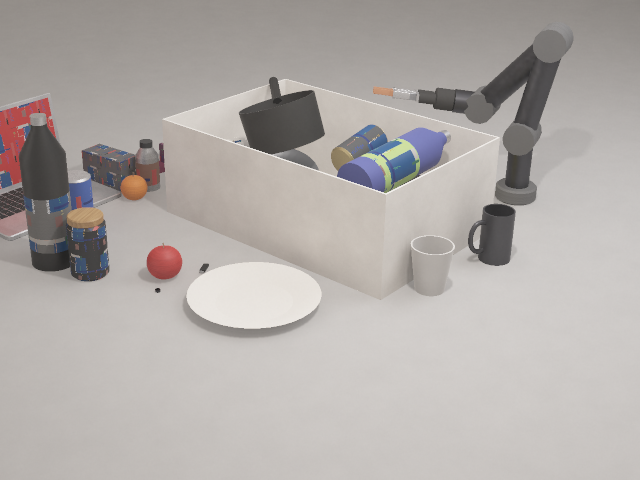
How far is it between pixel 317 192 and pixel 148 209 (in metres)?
0.511

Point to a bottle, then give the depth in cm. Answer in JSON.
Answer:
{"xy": [45, 196], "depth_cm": 189.3}

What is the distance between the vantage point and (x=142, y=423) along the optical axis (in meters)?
1.529

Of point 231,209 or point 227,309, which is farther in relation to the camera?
point 231,209

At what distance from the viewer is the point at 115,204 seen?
2.258 meters

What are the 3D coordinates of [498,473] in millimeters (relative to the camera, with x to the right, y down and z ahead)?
(260, 340, 1438)

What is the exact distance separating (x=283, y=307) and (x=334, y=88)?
53.49 inches

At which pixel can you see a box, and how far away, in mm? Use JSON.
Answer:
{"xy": [108, 165], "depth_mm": 2313}

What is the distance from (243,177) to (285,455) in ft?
2.368

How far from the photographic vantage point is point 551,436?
1.518m

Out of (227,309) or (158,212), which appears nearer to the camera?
(227,309)

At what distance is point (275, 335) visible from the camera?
1.765 m

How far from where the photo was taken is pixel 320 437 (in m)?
1.505

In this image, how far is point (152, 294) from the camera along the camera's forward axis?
1.889 metres

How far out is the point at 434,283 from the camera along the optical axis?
6.187 ft

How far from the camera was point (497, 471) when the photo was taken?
144.2 cm

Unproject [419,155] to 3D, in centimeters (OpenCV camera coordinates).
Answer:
(19.9, -16.9, 197.2)

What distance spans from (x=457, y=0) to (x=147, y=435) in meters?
3.101

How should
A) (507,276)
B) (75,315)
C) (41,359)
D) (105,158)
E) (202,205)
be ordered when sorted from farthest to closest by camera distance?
(105,158) → (202,205) → (507,276) → (75,315) → (41,359)
